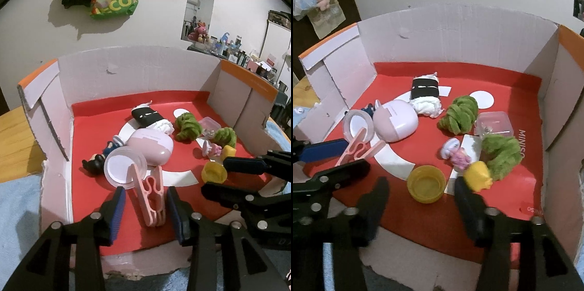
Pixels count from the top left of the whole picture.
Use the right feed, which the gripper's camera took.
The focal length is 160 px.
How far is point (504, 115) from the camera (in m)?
0.14
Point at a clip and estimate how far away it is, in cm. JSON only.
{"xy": [359, 148], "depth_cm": 15.5}
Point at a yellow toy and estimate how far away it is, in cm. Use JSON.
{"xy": [478, 178], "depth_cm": 10.9}
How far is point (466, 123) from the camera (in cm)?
14.2
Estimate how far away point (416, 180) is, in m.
0.13
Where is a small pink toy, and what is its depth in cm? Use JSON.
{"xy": [459, 157], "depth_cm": 12.5}
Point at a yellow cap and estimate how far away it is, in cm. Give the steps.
Position in the image: (426, 183)
Opposite edges: (407, 177), (444, 190)
Apparent size = √((444 − 407)² + (190 − 177)²) = 39 px
True size ≈ 3.1 cm
Distance from the camera = focal length × true size / apparent size = 160 × 3.1 / 39 = 12.7 cm
